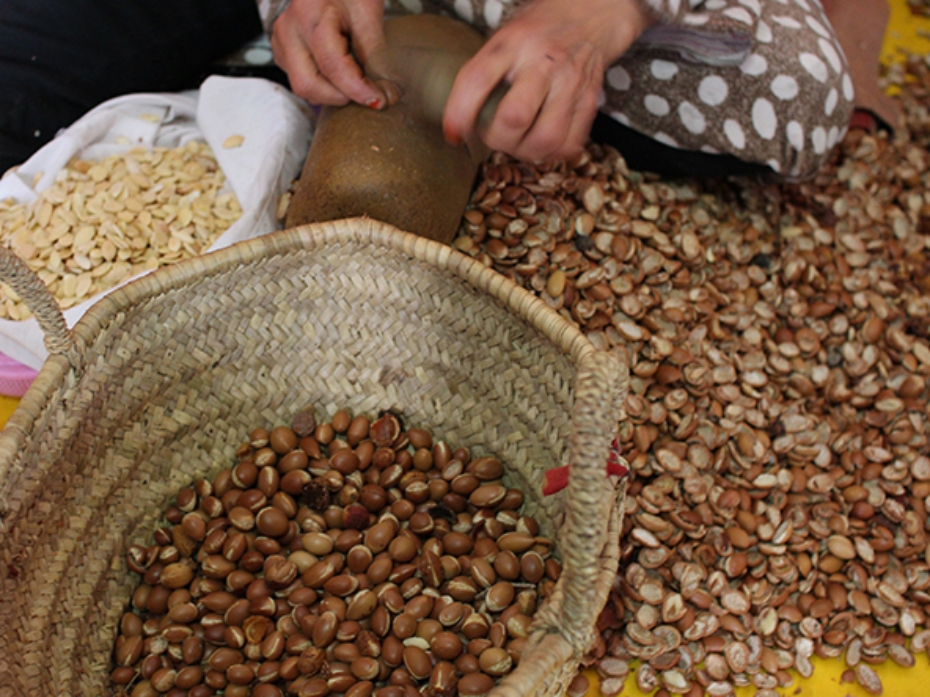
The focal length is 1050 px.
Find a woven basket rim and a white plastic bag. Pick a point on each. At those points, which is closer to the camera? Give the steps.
Woven basket rim: at (288, 245), depth ≈ 66.1 cm
White plastic bag: at (150, 127), depth ≈ 87.7 cm
Compare the depths: 66.1 < 87.7
Closer: woven basket rim
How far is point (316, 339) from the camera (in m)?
0.722
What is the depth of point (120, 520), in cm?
67.5
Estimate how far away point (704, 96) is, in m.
0.801
